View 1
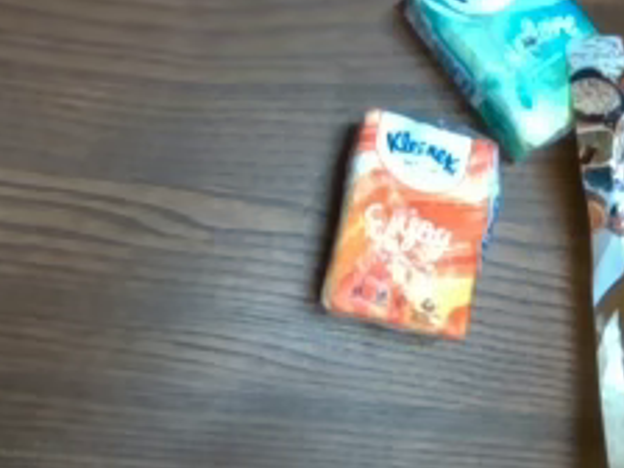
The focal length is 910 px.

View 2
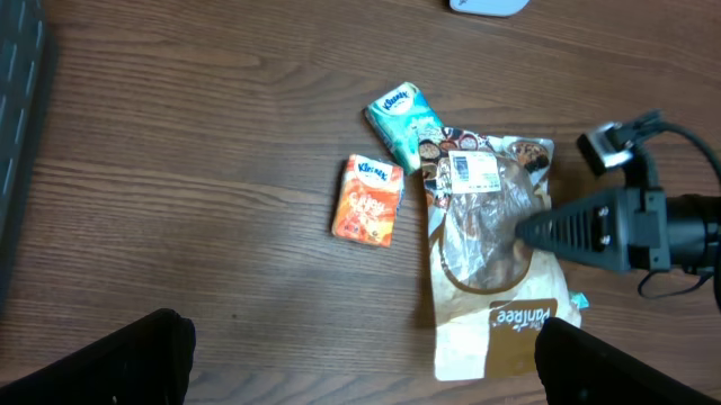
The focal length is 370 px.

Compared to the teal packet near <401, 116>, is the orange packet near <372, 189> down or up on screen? down
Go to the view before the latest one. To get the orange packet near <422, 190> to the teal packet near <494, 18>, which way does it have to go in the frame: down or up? up
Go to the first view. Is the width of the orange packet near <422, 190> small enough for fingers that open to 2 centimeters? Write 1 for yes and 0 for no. 0
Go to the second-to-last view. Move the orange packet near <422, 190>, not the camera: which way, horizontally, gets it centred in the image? left
